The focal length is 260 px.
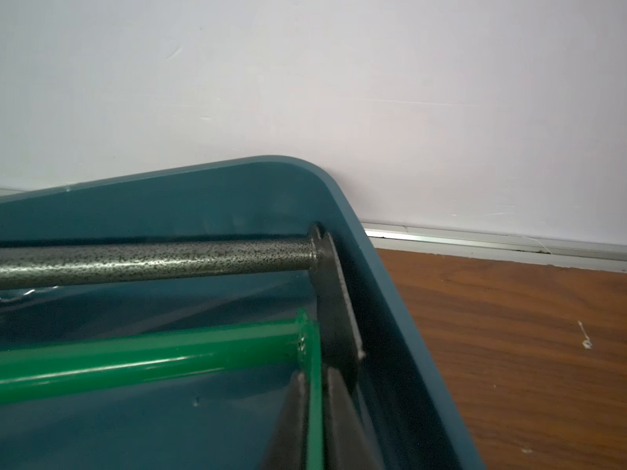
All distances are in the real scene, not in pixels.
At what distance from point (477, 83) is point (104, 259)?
0.244 meters

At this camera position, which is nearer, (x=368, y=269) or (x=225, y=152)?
(x=368, y=269)

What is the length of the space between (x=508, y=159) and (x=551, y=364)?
0.422ft

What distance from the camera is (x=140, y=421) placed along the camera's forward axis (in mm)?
145

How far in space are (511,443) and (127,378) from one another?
199 mm

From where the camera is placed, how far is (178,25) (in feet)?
0.537

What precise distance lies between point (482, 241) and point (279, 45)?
0.212m

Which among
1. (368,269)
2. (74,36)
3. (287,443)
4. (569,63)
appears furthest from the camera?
(74,36)

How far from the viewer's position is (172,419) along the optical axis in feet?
0.476

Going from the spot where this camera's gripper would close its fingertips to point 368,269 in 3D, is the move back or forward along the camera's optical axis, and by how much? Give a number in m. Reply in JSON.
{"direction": "forward", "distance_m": 0.028}

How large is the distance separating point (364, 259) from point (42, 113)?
294 mm

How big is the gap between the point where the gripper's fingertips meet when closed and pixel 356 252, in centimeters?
6.2

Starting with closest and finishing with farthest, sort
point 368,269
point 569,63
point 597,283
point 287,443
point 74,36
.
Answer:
point 287,443, point 368,269, point 569,63, point 74,36, point 597,283

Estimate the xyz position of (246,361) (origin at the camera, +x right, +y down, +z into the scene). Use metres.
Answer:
(-0.036, 0.063, 0.139)

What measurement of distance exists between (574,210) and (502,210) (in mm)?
51

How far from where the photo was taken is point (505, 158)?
0.635 feet

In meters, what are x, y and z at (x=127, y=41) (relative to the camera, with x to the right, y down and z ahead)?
(-0.125, -0.120, 0.174)

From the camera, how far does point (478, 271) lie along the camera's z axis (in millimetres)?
211

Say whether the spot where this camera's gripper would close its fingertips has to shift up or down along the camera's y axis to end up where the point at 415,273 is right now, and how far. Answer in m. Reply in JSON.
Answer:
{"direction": "up", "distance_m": 0.023}

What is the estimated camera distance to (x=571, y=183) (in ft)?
0.654

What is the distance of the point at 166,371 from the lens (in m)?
0.131

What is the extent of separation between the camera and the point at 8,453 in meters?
0.137

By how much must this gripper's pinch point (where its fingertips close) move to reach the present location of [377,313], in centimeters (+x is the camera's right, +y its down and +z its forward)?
(3.0, -1.8, 2.4)

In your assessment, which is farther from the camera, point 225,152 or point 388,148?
point 225,152

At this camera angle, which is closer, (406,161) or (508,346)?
(508,346)

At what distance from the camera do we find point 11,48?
18.7 centimetres

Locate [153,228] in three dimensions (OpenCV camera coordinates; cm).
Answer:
(-12.0, -0.4, 19.4)
